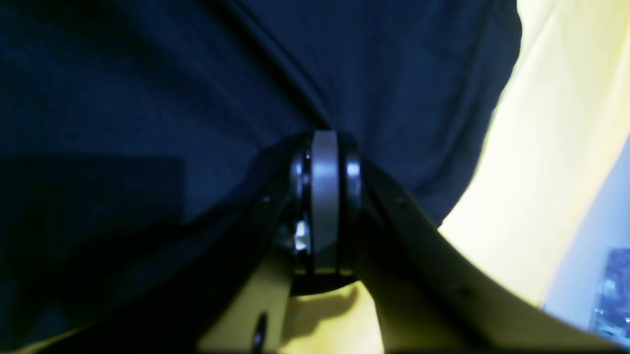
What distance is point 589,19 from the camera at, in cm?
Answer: 29.5
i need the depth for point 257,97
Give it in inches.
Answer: 5.0
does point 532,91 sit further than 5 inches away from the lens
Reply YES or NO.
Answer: YES
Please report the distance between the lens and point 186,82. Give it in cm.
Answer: 11.7
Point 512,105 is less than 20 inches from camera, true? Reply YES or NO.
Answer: YES
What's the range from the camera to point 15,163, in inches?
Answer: 3.7
